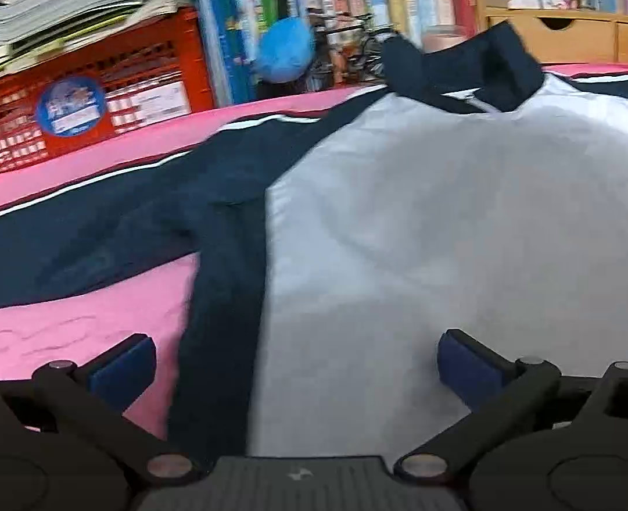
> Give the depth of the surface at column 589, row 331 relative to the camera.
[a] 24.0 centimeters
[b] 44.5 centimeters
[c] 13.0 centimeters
c
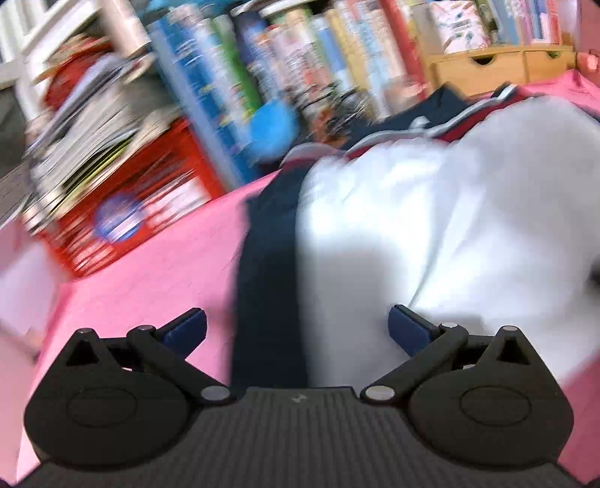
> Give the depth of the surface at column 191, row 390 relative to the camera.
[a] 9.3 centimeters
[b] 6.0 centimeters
b
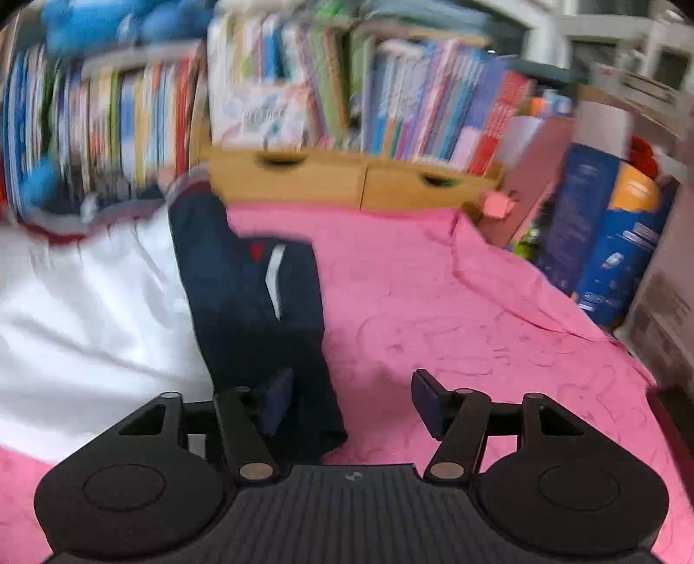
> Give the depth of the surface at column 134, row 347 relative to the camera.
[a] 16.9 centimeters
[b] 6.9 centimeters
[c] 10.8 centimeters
a
